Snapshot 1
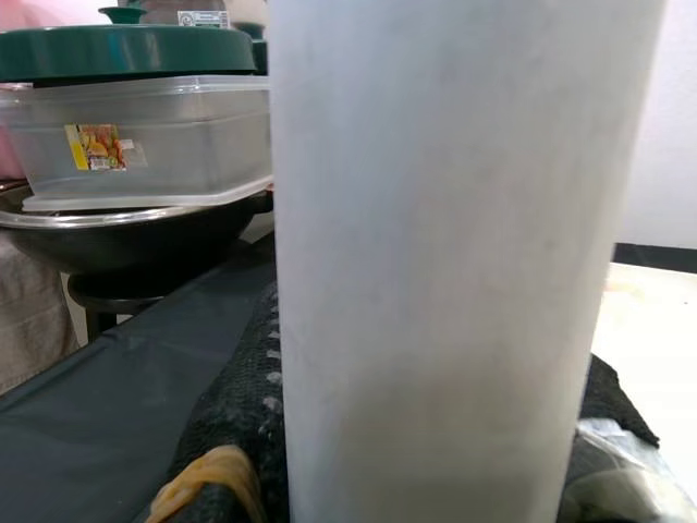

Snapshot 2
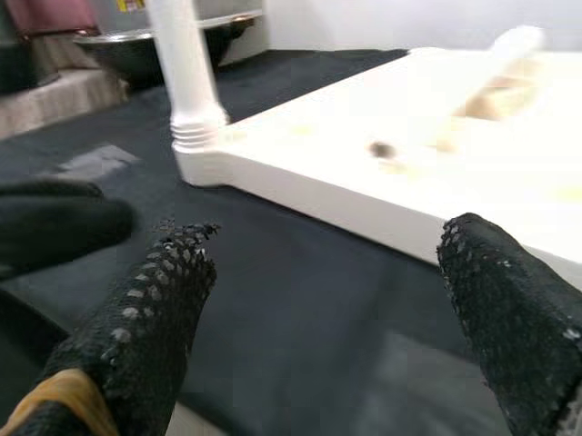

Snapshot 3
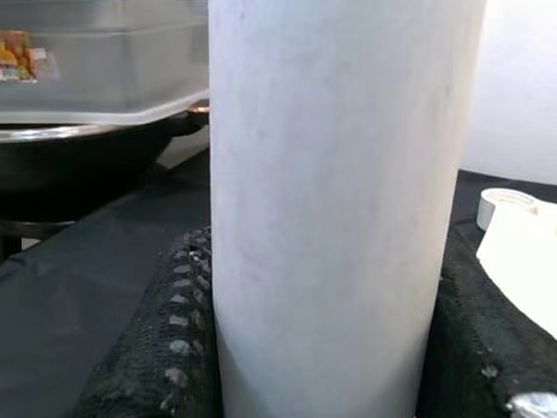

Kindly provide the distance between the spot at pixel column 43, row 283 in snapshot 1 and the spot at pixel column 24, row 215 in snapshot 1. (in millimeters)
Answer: 161
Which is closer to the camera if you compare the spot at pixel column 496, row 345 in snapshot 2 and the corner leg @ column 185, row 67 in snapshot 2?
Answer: spot at pixel column 496, row 345 in snapshot 2
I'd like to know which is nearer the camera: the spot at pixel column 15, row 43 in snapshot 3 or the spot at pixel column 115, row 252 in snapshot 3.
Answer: spot at pixel column 115, row 252 in snapshot 3
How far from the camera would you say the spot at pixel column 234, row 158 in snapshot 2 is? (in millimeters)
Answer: 326
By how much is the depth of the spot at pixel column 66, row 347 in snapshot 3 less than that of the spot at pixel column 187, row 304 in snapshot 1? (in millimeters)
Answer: 121
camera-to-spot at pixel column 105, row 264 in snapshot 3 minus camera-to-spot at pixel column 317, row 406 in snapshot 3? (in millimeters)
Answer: 293
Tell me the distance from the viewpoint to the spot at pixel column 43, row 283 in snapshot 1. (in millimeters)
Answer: 608
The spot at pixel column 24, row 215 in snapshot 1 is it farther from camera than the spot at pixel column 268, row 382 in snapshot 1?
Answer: Yes
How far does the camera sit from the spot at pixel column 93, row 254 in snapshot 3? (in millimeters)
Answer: 370
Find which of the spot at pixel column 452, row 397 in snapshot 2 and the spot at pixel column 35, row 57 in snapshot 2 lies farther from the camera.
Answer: spot at pixel column 35, row 57 in snapshot 2
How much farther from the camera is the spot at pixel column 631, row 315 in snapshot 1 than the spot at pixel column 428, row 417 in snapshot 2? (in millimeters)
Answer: 197
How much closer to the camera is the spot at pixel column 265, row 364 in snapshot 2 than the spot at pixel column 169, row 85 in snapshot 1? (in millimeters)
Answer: 296
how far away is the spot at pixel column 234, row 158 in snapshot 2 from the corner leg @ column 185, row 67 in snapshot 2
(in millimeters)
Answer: 84
